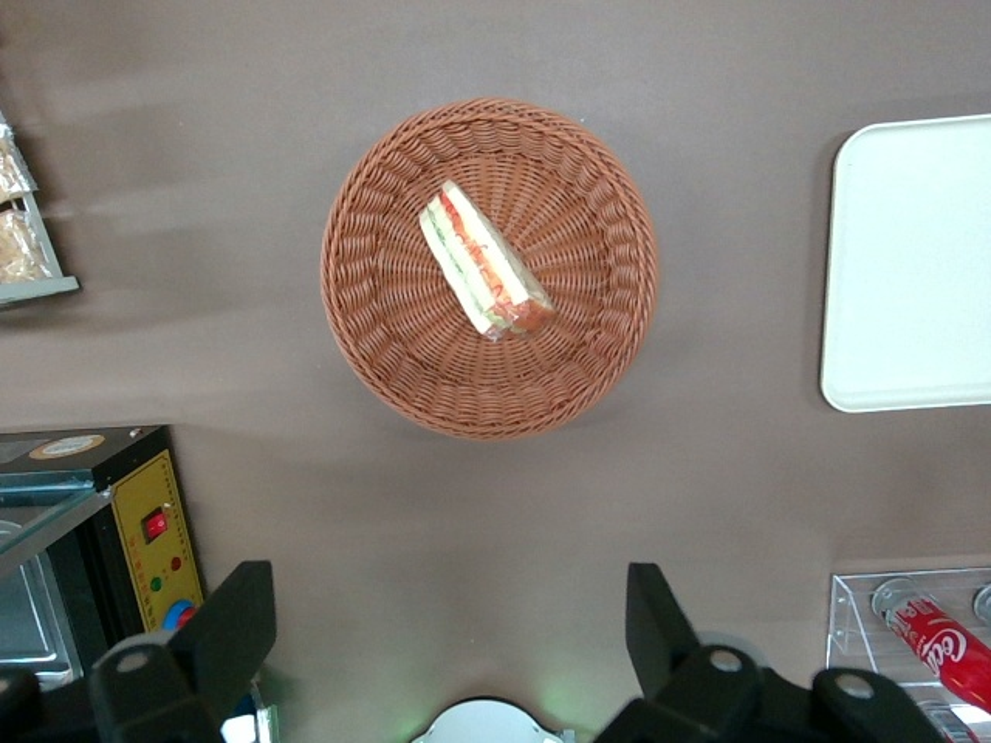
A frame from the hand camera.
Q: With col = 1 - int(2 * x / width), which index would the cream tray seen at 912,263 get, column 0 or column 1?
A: column 0
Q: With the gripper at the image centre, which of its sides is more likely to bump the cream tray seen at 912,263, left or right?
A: right
